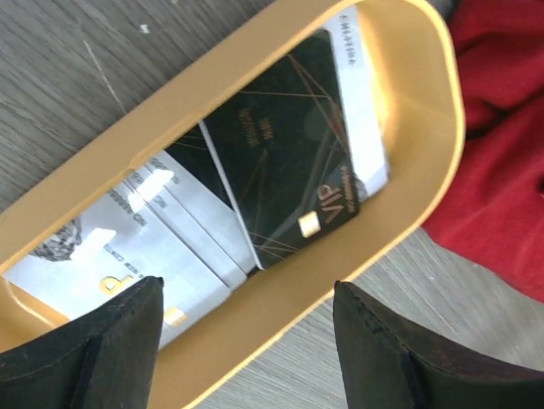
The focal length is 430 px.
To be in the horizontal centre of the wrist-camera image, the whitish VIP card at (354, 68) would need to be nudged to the left.
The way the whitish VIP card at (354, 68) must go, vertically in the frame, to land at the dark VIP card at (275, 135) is down.
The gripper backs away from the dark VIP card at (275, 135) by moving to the left.
